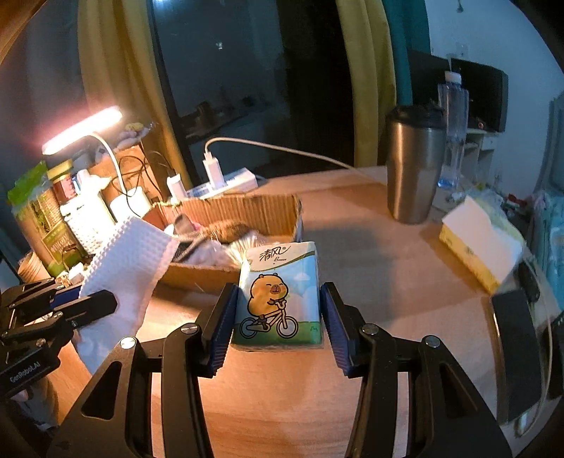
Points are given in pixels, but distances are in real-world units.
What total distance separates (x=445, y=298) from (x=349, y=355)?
0.681ft

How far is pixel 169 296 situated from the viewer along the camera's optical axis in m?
0.267

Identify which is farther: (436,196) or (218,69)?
(218,69)

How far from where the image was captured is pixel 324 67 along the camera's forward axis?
0.665 meters

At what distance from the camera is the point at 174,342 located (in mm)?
65

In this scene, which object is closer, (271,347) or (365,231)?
(271,347)

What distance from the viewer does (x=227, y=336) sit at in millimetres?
89

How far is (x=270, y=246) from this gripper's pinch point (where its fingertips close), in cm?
2.8

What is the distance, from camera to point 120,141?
0.390 m

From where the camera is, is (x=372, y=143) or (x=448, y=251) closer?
(x=448, y=251)

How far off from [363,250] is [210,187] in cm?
32.9

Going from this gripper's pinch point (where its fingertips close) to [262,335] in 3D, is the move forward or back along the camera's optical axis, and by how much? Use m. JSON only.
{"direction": "back", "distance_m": 0.032}

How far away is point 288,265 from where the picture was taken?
0.120 m

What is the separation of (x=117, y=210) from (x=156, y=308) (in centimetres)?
28.0

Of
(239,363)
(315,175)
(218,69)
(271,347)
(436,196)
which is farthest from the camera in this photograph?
(218,69)

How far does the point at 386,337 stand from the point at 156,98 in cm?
60.2

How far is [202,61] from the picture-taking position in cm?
56.2

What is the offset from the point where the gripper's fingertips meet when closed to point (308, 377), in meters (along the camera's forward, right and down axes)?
(0.037, 0.027, 0.099)

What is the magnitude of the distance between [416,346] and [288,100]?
0.877m

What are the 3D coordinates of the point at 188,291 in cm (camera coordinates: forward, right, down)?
(27.1, -12.3, 8.3)

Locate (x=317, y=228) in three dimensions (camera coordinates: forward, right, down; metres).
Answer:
(0.323, 0.058, -0.003)

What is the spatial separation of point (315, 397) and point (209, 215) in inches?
11.25

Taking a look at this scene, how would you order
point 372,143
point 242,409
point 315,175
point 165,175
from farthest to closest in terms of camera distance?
point 372,143, point 165,175, point 315,175, point 242,409

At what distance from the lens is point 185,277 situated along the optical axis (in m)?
0.233

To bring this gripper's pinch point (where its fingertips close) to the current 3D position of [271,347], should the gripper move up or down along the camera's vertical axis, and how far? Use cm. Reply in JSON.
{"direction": "down", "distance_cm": 2.0}

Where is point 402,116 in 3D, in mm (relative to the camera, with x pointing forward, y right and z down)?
(207, 152, -140)

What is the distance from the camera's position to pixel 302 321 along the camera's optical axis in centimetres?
9.8
